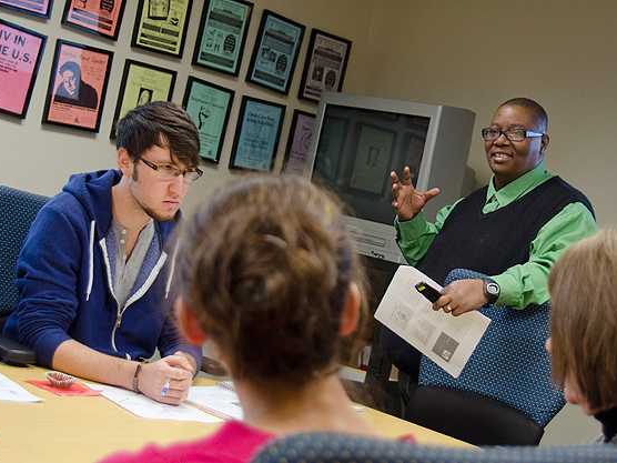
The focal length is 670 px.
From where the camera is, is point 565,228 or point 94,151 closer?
point 565,228

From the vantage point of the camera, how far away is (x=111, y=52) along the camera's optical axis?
317cm

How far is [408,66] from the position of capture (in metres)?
4.08

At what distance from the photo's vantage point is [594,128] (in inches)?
126

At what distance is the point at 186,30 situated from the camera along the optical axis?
3.45m

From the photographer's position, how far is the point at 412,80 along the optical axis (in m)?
4.05

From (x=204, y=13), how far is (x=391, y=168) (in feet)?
4.17

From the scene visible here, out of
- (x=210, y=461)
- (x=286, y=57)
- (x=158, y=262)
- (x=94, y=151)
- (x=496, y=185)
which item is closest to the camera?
(x=210, y=461)

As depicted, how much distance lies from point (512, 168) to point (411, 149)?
3.14 ft

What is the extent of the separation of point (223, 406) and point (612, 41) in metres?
2.68

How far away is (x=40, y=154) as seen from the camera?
9.96 ft

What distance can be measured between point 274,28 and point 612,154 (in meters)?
1.92

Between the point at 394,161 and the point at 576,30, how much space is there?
3.64 ft

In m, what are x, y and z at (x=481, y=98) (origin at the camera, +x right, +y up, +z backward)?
(0.96, 0.74, -3.69)

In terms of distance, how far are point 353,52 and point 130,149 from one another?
8.70ft

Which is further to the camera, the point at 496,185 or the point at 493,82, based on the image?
the point at 493,82

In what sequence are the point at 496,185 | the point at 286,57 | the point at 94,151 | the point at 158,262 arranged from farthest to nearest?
1. the point at 286,57
2. the point at 94,151
3. the point at 496,185
4. the point at 158,262

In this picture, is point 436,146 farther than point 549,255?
Yes

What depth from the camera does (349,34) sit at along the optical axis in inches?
164

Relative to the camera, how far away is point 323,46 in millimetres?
4034

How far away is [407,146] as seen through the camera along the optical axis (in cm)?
338

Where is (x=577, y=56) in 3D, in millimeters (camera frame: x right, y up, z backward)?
(1339, 872, -3313)

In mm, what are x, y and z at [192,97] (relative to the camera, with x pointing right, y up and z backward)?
(-609, 705, -3518)
